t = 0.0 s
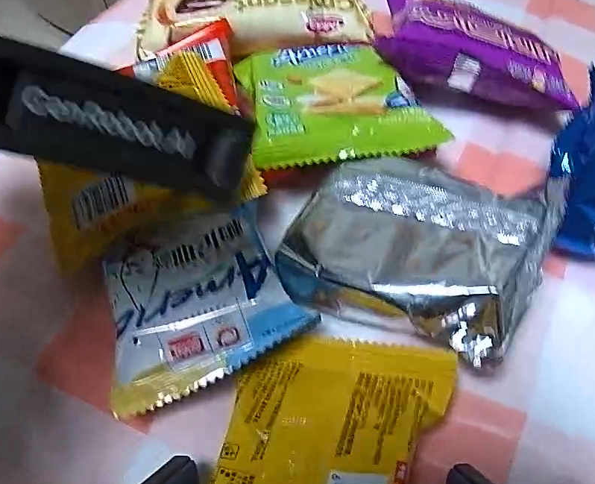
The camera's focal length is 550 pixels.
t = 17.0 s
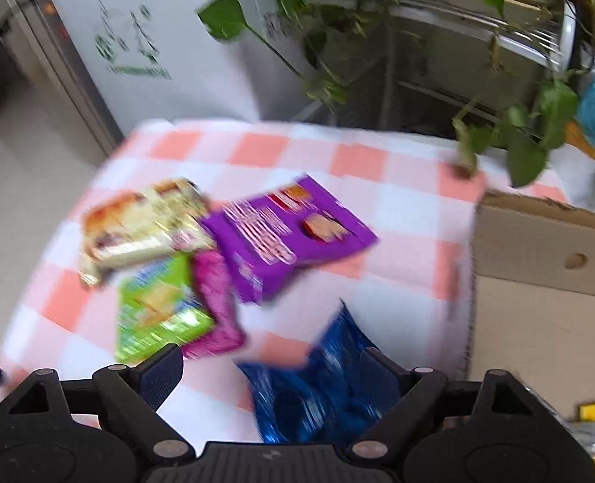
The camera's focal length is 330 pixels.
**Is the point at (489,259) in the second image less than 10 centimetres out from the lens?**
Nope.

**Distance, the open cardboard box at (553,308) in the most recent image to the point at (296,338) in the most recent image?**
Approximately 19.7 centimetres.

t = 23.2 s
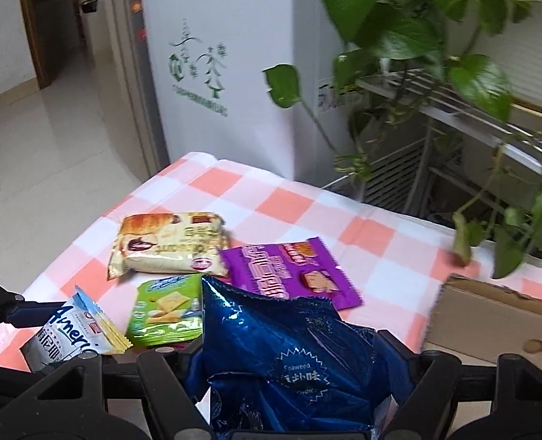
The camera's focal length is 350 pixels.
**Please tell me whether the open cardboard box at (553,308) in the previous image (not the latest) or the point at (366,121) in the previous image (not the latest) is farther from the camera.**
The point at (366,121) in the previous image (not the latest) is farther.

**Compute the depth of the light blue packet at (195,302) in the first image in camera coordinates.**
16.8 centimetres or so.

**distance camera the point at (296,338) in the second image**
Close to 21.9 centimetres.

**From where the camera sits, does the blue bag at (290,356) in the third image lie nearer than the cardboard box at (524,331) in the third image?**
Yep.

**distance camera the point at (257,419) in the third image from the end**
About 14.8 centimetres from the camera.

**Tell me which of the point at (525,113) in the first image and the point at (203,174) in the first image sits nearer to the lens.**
Pretty sure it's the point at (203,174) in the first image.

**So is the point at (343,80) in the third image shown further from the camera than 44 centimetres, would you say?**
Nope.

